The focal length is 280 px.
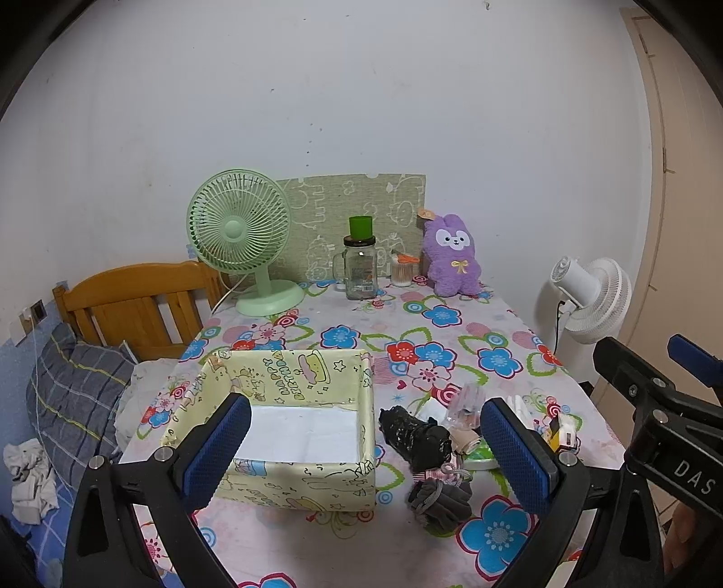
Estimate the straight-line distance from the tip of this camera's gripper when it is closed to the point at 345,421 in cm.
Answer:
22.3

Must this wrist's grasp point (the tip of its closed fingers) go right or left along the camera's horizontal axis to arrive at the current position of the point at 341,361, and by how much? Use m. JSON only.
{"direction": "left", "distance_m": 0.026}

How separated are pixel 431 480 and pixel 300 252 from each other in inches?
25.49

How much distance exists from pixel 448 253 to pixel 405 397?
0.40m

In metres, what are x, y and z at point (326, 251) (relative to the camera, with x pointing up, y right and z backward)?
(0.174, -0.104, -0.736)

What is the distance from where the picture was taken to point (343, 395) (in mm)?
337

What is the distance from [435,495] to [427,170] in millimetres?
704

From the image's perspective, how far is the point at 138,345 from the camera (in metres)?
0.78

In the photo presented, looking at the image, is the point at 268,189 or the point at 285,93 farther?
the point at 285,93

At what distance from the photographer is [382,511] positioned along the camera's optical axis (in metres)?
0.23

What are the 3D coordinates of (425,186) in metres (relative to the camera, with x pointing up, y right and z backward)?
(0.342, 0.161, -0.666)

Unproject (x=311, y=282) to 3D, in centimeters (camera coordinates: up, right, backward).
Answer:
(9.2, -14.6, -75.4)

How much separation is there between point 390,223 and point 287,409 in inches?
21.59

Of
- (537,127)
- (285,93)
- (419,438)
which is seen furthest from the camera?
(537,127)

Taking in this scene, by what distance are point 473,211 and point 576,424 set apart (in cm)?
61.1

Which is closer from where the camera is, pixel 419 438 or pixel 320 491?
pixel 320 491

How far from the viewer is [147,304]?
717 mm

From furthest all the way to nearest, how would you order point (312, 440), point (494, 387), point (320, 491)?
point (494, 387) → point (312, 440) → point (320, 491)

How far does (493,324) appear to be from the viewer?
1.752 ft

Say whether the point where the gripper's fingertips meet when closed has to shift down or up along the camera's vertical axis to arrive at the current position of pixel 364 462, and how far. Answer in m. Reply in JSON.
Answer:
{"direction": "down", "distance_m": 0.074}

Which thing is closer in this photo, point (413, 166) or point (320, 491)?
point (320, 491)

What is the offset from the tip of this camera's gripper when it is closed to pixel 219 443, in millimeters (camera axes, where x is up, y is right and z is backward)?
(-10, -50, 50)

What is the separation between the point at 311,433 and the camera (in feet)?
1.03

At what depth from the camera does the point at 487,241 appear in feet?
2.45

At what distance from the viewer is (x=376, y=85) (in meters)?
0.52

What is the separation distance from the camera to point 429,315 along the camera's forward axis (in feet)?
1.87

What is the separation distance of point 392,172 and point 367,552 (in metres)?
0.75
